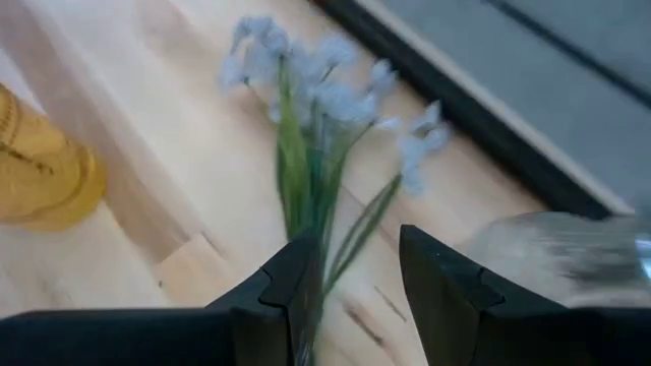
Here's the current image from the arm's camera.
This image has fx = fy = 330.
the loose white spray at pixel [315, 112] depth along approach from fingertips ... 13 cm
the loose white spray at pixel [315, 112] left/right from fingers ... left 2 cm
